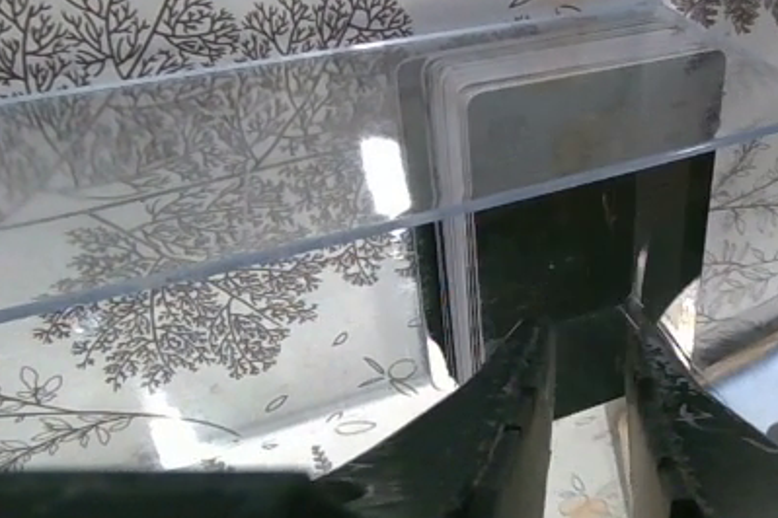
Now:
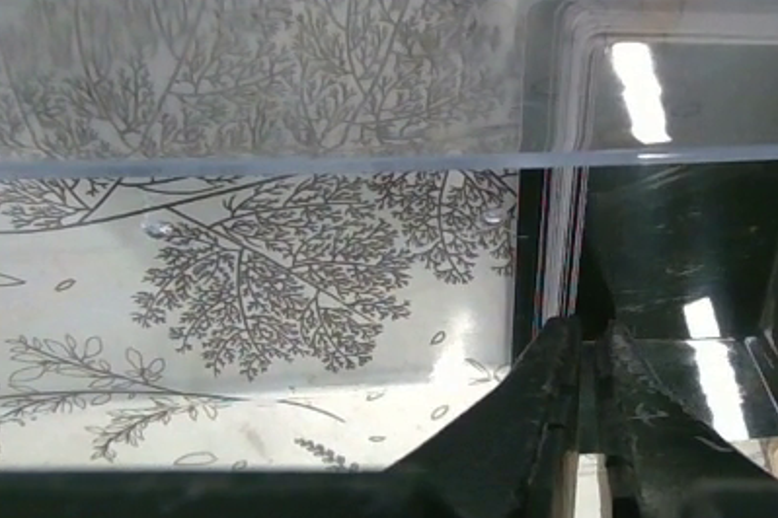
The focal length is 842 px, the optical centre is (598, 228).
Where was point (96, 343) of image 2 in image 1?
out of view
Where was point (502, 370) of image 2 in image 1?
[403, 369]
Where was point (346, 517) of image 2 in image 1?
on the gripper
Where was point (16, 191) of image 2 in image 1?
out of view
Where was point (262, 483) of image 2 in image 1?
on the gripper
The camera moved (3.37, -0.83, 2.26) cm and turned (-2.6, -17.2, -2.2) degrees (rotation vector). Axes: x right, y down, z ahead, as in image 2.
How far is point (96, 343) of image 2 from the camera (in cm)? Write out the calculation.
Same point in image 1: out of view, so can't triangulate
Depth ~ 16.3 cm
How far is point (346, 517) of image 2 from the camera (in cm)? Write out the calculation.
Same point in image 1: it moves with the camera, so can't triangulate
Depth ~ 3.4 cm
